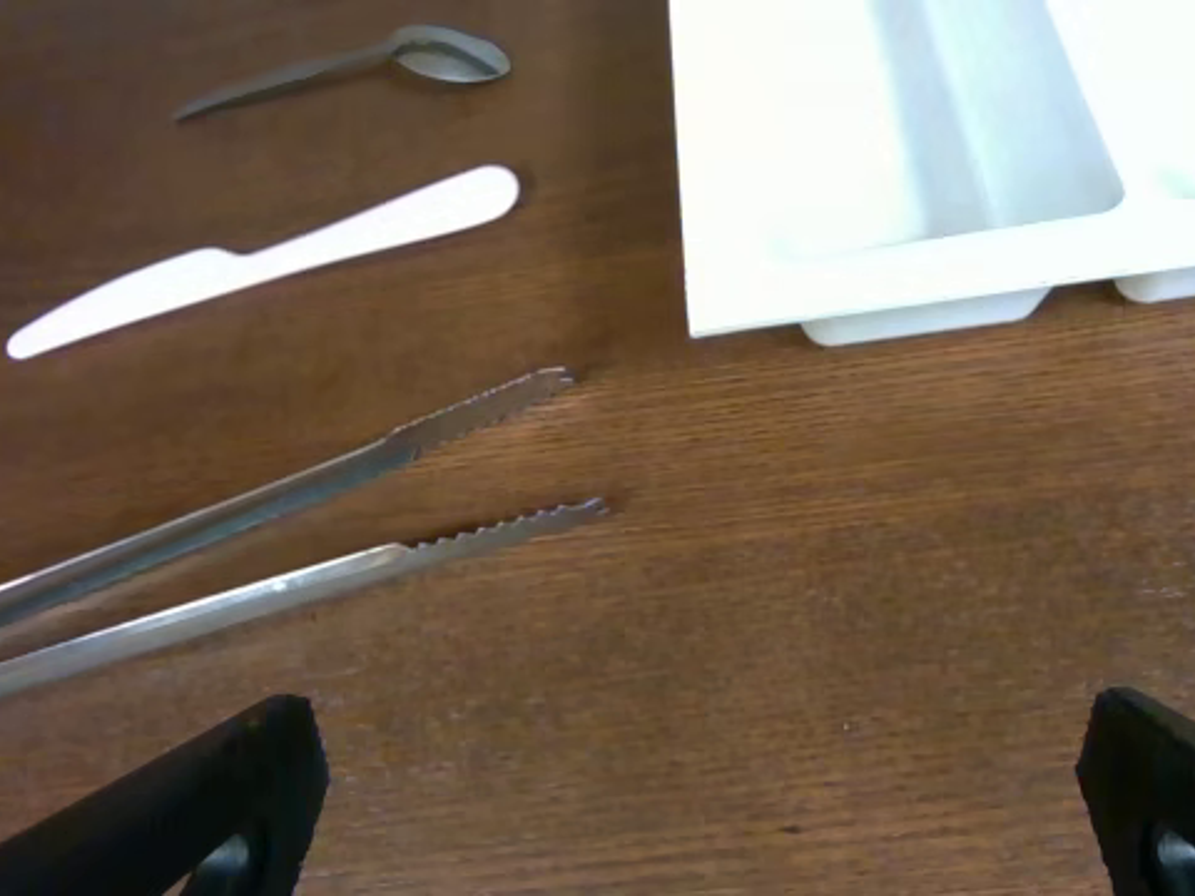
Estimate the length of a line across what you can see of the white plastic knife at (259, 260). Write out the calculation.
True span ≈ 17.4 cm
Edges: (18, 331), (519, 184)
Span in the image = √((519 - 18)² + (331 - 184)²) = 522 px
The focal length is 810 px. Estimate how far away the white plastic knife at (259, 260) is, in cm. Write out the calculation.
Depth = focal length × true span / span in the image = 810 × 17.4 / 522 = 27.0 cm
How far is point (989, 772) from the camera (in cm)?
16.0
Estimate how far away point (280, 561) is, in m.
0.210
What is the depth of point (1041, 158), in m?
0.211
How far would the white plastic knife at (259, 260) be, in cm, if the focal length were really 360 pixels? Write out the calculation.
Depth = focal length × true span / span in the image = 360 × 17.4 / 522 = 12.0 cm
